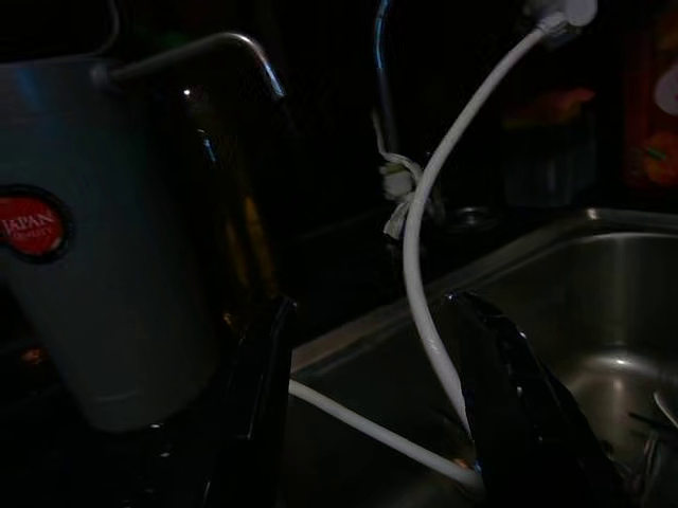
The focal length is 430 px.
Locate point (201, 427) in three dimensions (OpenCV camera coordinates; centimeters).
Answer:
(-2.1, 2.7, 6.6)

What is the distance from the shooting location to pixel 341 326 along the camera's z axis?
0.423 m

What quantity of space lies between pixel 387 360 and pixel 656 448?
32.8 cm

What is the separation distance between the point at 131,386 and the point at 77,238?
0.114 m

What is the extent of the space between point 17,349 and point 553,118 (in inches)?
24.54

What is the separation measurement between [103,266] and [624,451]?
1.829 feet

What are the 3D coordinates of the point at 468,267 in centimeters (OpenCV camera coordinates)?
(14.6, 2.0, 49.0)

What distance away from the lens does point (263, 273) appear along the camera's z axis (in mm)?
405

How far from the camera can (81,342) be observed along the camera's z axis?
290 millimetres

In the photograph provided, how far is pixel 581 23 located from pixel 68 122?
0.409m

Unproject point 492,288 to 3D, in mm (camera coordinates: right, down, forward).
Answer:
(173, 44, 491)

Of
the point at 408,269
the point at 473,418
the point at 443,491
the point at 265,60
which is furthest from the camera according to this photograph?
the point at 443,491

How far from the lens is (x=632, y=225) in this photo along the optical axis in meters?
0.542

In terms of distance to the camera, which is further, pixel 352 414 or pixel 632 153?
pixel 632 153

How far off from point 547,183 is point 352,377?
0.373 meters

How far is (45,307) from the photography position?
0.918 ft

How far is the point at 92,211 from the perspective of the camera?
0.871ft

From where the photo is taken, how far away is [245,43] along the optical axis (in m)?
0.222

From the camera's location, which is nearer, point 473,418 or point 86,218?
point 473,418

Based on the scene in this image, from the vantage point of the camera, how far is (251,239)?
38.9 centimetres

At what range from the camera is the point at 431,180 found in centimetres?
34.3

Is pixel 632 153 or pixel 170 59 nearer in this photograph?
pixel 170 59

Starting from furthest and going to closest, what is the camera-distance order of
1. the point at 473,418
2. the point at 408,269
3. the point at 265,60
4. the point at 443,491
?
the point at 443,491, the point at 408,269, the point at 265,60, the point at 473,418
